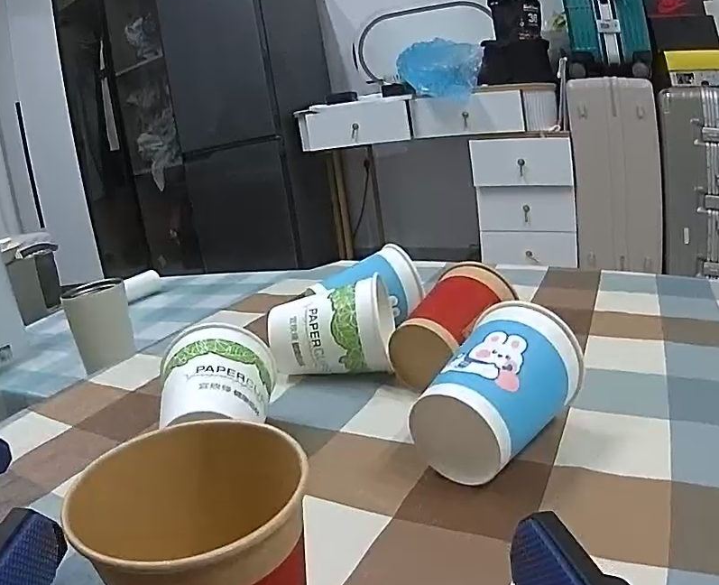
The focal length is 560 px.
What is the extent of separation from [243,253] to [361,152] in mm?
765

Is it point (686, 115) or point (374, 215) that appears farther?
point (374, 215)

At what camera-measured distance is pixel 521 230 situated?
1951 millimetres

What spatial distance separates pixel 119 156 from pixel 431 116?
204.3 centimetres

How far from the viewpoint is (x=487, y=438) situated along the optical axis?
25.5 cm

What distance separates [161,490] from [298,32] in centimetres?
261.6

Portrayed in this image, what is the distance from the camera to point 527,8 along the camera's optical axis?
1745mm

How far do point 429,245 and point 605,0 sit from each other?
1.407 metres

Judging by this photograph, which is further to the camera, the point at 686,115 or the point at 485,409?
the point at 686,115

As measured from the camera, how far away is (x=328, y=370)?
0.417 meters

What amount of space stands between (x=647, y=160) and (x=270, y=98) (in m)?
1.513

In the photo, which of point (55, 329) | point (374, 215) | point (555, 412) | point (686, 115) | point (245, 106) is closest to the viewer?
point (555, 412)

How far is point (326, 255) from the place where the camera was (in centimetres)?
262.1

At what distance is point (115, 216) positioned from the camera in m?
3.277

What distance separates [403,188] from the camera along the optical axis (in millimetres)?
2635

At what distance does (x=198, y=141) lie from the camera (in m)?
2.503

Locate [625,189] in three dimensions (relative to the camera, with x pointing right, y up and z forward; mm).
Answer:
(908, 369, 1711)

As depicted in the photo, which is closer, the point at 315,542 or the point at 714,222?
the point at 315,542

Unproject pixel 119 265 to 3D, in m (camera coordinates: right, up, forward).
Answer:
(-1.574, 0.205, 3.425)

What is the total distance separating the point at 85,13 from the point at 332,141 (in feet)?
6.554

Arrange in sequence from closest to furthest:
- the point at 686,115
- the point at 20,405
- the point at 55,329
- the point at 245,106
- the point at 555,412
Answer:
the point at 555,412
the point at 20,405
the point at 55,329
the point at 686,115
the point at 245,106

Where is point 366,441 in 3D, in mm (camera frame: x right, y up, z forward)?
(5, -90, 331)

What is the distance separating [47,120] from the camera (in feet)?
10.433
